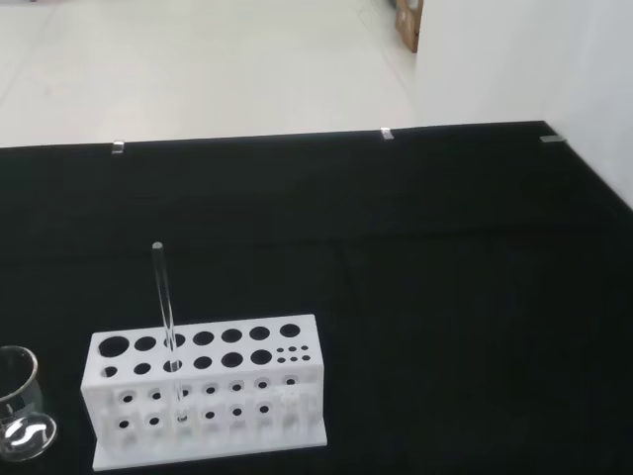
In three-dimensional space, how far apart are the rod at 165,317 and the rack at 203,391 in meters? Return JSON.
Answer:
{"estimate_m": 0.127}
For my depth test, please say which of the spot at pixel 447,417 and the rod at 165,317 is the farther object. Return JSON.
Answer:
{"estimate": "spot at pixel 447,417"}
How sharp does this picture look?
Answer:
Slightly soft and blurry
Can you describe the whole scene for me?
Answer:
A white rack with rows of round holes sits on a black-covered table, with a thin clear glass rod standing in it. Part of a clear glass vessel shows at the left edge. Beyond the table are a pale floor and a white surface on the right.
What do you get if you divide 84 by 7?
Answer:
Twelve
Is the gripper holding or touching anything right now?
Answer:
No gripper is visible in the photo, and nothing is seen being held.
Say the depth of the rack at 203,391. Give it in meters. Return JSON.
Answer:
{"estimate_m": 0.627}
